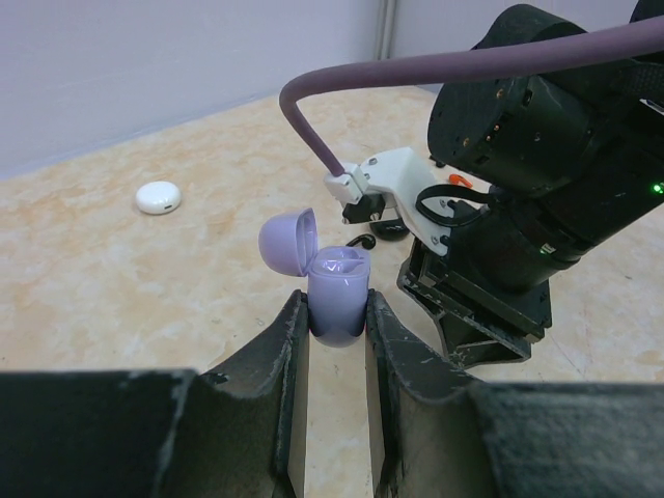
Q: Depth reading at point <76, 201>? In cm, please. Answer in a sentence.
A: Measured from the camera, point <76, 201> is 47.1 cm away.
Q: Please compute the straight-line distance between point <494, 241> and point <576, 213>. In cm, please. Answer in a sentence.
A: A straight line from point <494, 241> to point <576, 213> would be 4.7 cm long.
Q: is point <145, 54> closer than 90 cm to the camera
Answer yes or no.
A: Yes.
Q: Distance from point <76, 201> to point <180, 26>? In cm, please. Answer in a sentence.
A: The segment joining point <180, 26> and point <76, 201> has a length of 29.2 cm.
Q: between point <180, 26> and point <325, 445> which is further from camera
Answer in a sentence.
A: Between point <180, 26> and point <325, 445>, the one lying at greater depth is point <180, 26>.
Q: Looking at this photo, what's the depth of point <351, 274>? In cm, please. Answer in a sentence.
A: Measured from the camera, point <351, 274> is 12.8 cm away.
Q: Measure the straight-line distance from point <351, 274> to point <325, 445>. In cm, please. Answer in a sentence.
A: Point <351, 274> and point <325, 445> are 20.1 cm apart.
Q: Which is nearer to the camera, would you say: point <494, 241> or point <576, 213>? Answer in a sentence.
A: Measured from the camera, the closer of point <494, 241> and point <576, 213> is point <576, 213>.
